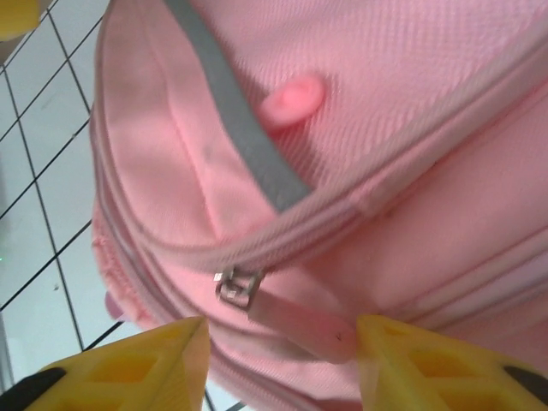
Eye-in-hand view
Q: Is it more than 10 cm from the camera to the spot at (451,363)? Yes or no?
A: No.
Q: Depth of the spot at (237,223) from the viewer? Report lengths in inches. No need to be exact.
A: I'd estimate 4 in.
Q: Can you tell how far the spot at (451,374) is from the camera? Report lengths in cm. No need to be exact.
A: Around 7 cm.
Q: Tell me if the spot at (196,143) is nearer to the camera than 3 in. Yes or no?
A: No.
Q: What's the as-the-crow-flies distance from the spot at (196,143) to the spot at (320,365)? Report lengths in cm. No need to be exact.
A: 9 cm
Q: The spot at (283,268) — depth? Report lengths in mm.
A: I'd estimate 103 mm.
